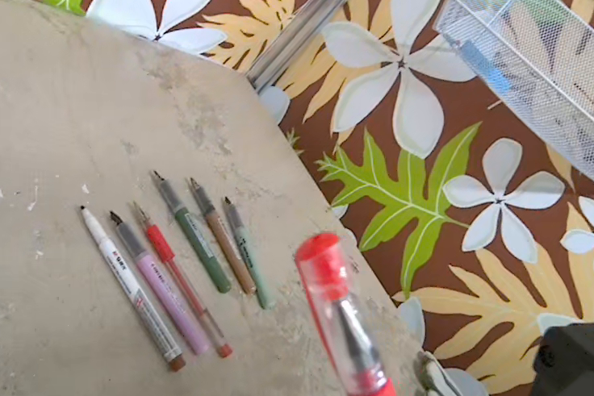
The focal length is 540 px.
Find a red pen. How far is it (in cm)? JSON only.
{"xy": [149, 228], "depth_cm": 43.4}
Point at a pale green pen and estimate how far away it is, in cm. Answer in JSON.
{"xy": [241, 228], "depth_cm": 53.4}
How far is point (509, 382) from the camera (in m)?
0.695
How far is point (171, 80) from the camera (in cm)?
64.6
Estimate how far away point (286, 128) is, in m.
0.908
